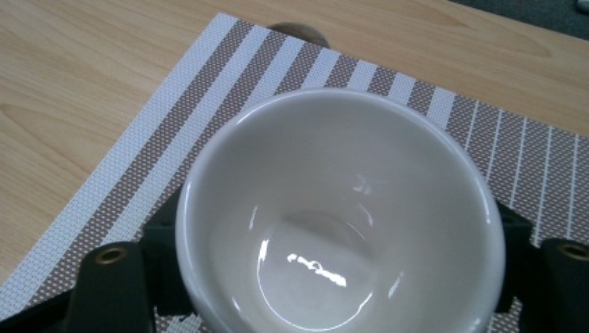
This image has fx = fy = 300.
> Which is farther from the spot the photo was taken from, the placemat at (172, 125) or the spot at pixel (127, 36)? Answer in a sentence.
Between the placemat at (172, 125) and the spot at pixel (127, 36), the more distant from the lens is the spot at pixel (127, 36).
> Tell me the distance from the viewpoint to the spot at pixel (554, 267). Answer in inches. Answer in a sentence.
Seen from the camera, the spot at pixel (554, 267) lies at a depth of 2.4 inches.
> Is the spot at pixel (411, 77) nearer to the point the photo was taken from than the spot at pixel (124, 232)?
Nope.
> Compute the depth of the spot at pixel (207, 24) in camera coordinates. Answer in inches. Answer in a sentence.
The picture puts the spot at pixel (207, 24) at a depth of 7.3 inches.
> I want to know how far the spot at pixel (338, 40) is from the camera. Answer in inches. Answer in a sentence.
The distance from the camera to the spot at pixel (338, 40) comes out to 7.1 inches.
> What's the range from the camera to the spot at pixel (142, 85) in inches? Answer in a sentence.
The spot at pixel (142, 85) sits 6.5 inches from the camera.
